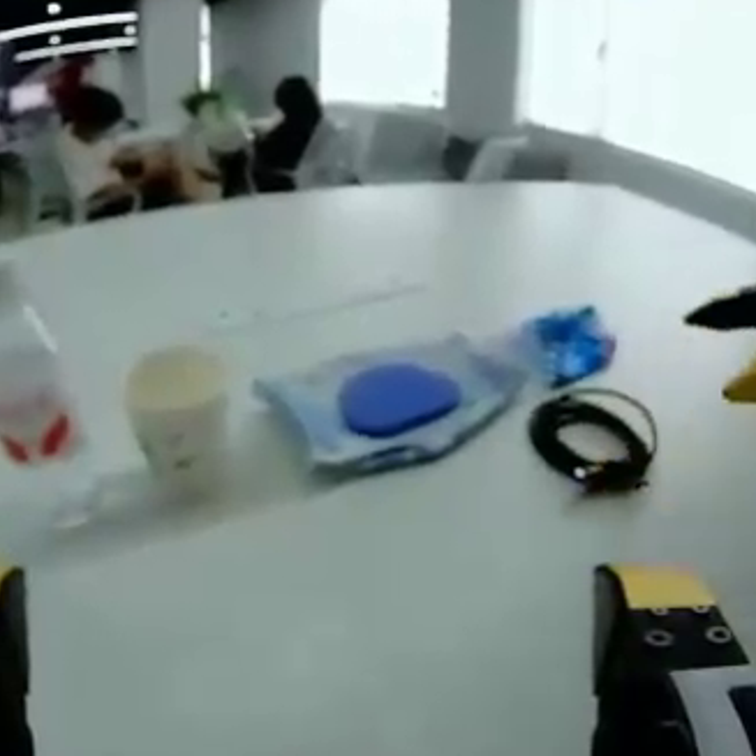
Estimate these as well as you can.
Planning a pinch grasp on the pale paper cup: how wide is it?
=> 2.3 in.
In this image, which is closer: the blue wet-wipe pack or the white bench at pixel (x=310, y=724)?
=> The white bench.
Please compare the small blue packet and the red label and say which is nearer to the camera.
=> The red label.
